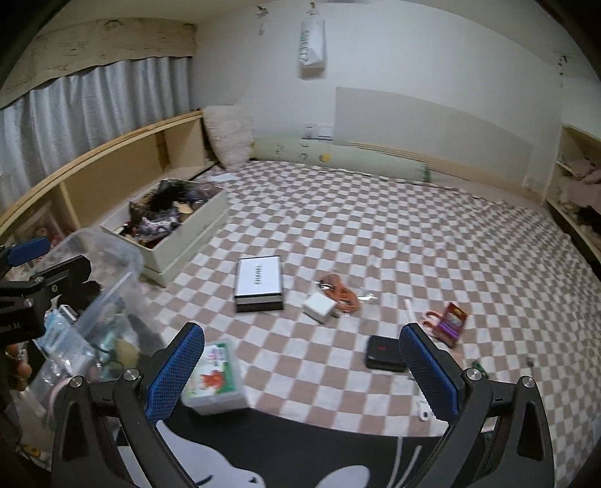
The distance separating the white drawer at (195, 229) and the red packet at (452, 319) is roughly 23.2 inches.
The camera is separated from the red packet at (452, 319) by 14.2 inches.
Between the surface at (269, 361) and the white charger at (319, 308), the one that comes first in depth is the surface at (269, 361).
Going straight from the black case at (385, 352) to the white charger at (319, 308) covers 5.4 inches.
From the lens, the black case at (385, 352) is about 13.0 inches away.
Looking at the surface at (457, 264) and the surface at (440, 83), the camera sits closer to the surface at (457, 264).
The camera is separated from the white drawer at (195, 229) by 20.3 inches.
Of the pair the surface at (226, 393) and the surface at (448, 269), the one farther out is the surface at (448, 269).
